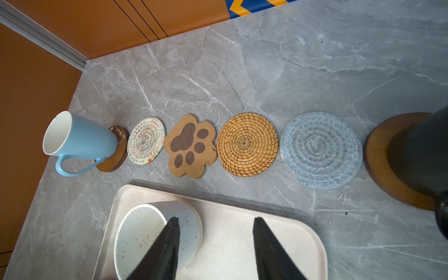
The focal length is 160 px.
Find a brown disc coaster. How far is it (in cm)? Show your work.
Location: (248, 140)
Endpoints: (247, 113), (247, 176)
Size in pixels = 176 − 113 = 63 px
Physical size ≈ 10.5 cm
Distance from the camera = focal length × physical size ÷ size in pixels = 160 × 10.5 ÷ 63 = 26.7 cm
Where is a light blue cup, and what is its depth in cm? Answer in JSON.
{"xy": [75, 137], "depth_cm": 29.4}
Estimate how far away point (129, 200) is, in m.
0.331
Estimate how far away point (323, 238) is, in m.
0.204
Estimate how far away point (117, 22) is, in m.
0.463
